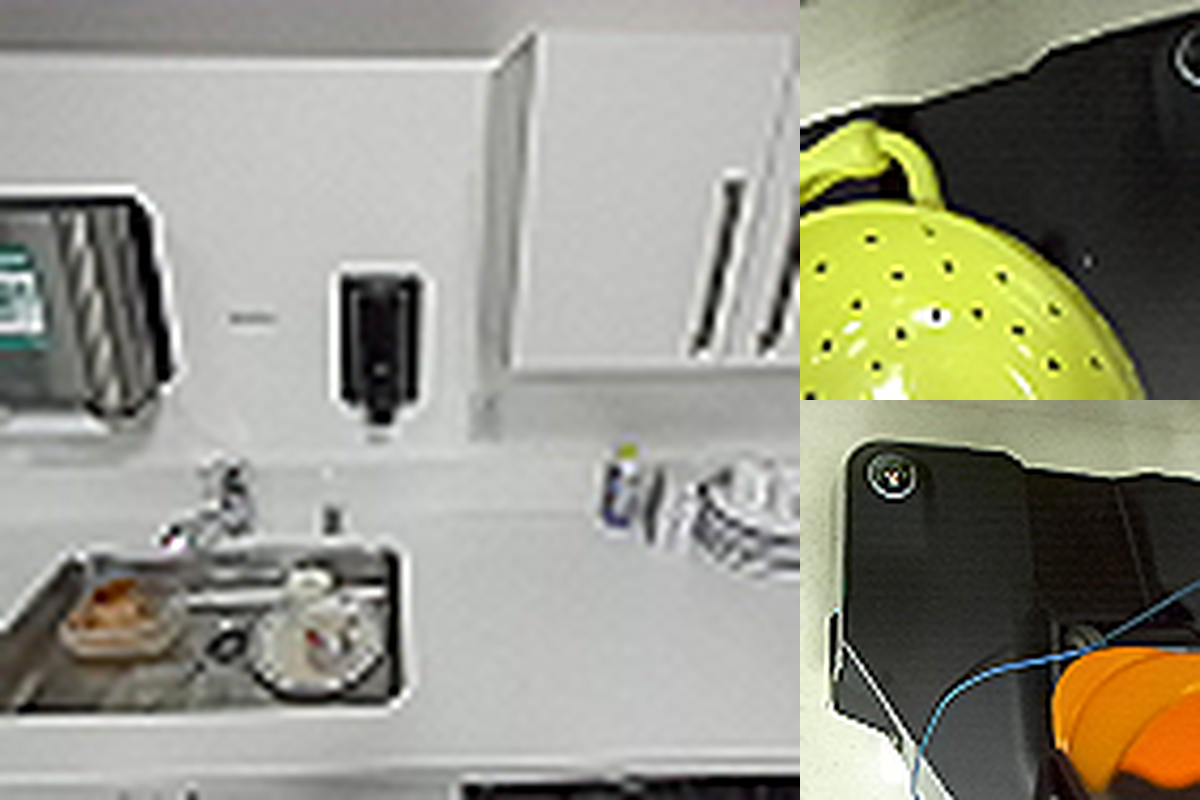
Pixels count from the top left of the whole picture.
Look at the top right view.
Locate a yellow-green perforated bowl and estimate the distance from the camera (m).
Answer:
(893,379), 0.160 m

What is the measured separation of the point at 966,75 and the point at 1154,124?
1.681 feet

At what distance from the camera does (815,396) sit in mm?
157

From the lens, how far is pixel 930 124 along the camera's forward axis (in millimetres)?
635

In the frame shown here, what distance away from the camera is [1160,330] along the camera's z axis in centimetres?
41.9

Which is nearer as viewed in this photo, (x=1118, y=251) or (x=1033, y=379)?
(x=1033, y=379)

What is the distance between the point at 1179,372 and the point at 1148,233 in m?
0.112

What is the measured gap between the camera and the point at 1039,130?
20.09 inches

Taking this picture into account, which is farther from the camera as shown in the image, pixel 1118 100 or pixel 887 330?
pixel 1118 100

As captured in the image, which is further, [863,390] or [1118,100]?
[1118,100]

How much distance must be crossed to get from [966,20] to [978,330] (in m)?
0.845

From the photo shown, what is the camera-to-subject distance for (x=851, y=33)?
1057 millimetres

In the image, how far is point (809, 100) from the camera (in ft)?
3.604

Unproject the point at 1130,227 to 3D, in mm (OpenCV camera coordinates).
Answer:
(109, 23, 450)

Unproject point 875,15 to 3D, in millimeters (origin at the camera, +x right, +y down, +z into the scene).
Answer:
(-222, -336, 1031)

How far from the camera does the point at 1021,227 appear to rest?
531mm

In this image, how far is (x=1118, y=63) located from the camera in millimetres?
483

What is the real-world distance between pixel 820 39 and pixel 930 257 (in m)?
1.053
